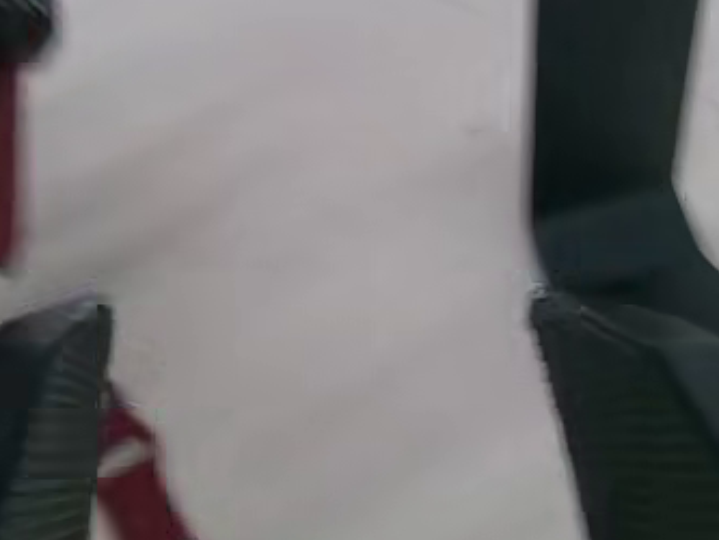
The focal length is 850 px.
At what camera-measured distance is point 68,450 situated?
7.9 centimetres

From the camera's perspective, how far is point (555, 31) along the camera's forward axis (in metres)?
0.222

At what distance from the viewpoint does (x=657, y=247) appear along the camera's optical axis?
0.272 m

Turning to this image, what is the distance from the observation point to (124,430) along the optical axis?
26.6 centimetres

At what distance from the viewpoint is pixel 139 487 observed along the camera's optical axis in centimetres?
24.9

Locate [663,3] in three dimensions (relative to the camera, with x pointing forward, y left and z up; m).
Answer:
(0.220, -0.075, 0.066)

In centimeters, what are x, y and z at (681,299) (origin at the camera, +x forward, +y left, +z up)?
(26.6, -9.3, -0.8)

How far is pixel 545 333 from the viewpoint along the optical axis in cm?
10.6

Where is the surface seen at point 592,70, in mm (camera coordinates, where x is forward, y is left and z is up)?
(234, -61, 53)

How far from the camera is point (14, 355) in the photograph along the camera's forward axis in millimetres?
77

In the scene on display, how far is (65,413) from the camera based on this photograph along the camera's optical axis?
7.9 cm

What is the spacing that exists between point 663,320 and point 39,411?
0.197 ft

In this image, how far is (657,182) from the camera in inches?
10.46
